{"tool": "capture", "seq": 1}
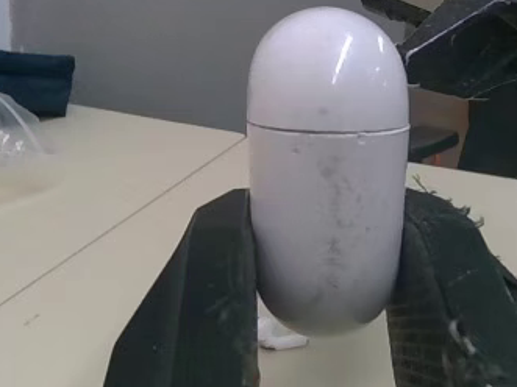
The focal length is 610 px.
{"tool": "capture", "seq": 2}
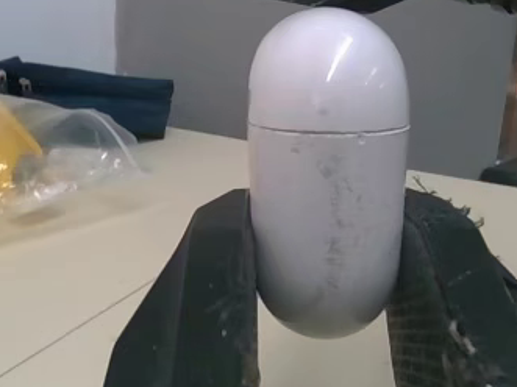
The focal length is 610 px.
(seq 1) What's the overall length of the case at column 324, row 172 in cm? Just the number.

4.3

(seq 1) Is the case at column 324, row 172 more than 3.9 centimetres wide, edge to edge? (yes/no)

No

